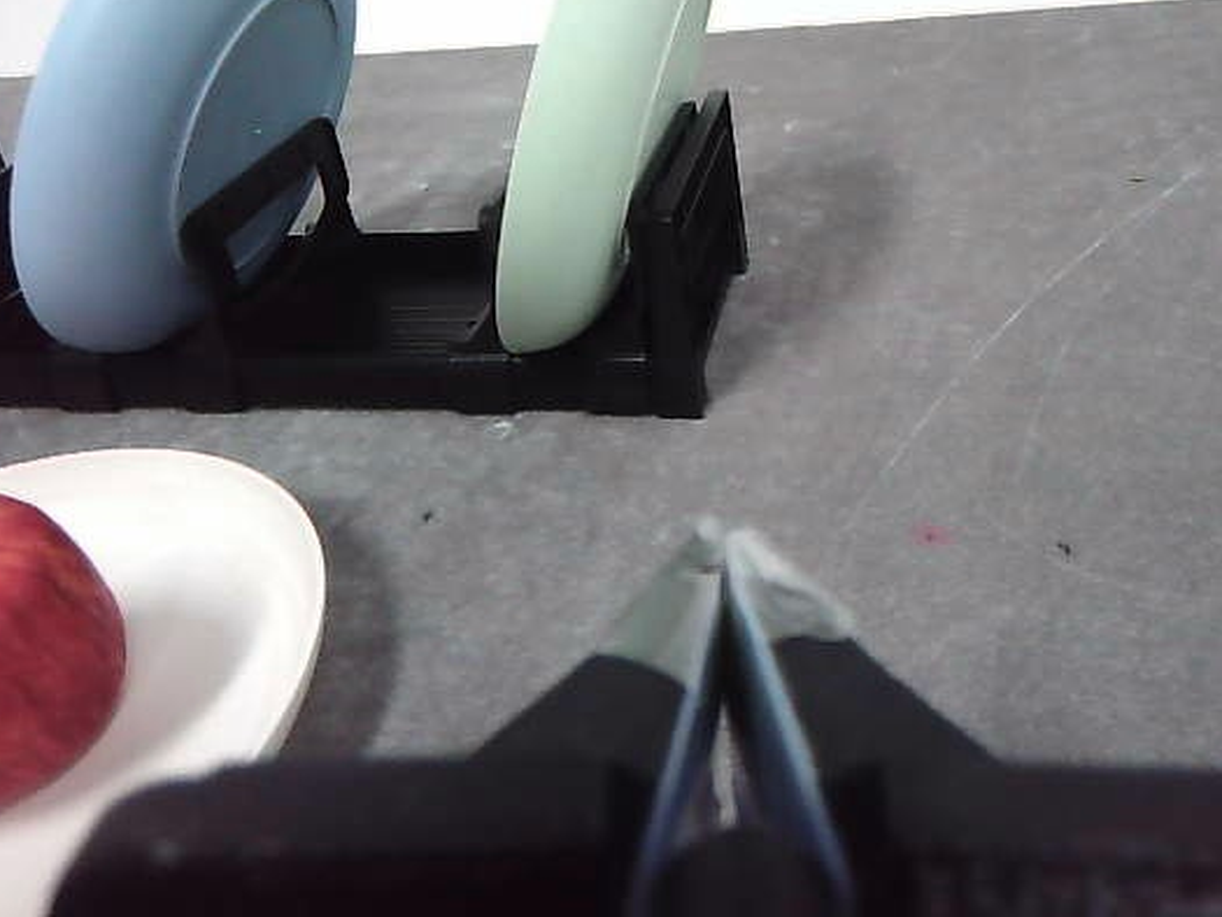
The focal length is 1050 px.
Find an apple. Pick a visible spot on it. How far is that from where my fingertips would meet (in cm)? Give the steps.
Where the fingertips would meet: pixel (725, 558), depth ≈ 13.4 cm
Apple: pixel (26, 648), depth ≈ 23.7 cm
Ahead = object depth - fingertip depth = 23.7 - 13.4 = 10.3 cm
Right of the fingertips ≈ -15.7 cm
Down from the fingertips ≈ 4.0 cm
Distance = √(ahead² + right² + down²) = √(10.3² + (-15.7)² + 4.0²) = 19.2 cm
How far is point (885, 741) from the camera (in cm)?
8.2
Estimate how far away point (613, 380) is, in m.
0.367
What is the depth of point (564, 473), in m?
0.348
